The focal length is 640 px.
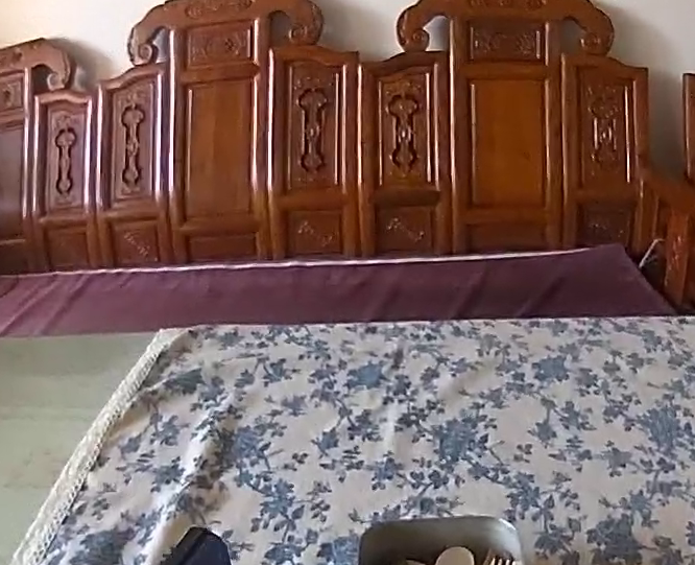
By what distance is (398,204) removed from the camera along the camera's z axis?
1528 millimetres

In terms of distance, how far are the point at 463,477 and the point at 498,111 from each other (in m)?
1.089

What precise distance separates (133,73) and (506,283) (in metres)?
1.101

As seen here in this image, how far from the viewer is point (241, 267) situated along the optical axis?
1523 mm

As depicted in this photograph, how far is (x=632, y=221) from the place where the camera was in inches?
57.18

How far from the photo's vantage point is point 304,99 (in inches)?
60.23

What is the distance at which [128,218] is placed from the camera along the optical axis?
1629mm

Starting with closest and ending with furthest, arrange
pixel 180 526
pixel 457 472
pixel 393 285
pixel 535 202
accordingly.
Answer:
pixel 180 526 < pixel 457 472 < pixel 393 285 < pixel 535 202

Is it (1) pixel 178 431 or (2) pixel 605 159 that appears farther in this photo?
(2) pixel 605 159

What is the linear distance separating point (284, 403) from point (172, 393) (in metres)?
0.154

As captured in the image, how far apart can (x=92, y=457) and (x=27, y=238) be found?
4.056 ft

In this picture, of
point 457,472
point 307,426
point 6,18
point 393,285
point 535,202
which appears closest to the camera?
point 457,472

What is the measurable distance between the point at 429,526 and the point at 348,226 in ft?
3.703

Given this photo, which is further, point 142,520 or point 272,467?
point 272,467

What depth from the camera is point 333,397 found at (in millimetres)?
751

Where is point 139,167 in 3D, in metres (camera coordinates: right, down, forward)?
(-0.554, -0.303, 1.611)

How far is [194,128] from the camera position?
1576 mm

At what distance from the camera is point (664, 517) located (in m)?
0.499

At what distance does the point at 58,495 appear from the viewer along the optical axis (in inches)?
23.97

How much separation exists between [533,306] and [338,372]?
54.7cm

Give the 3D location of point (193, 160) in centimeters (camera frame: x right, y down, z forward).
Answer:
(-39.8, -31.0, 158.7)

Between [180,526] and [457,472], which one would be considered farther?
[457,472]

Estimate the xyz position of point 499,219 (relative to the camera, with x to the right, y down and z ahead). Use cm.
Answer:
(35.8, -15.2, 149.8)
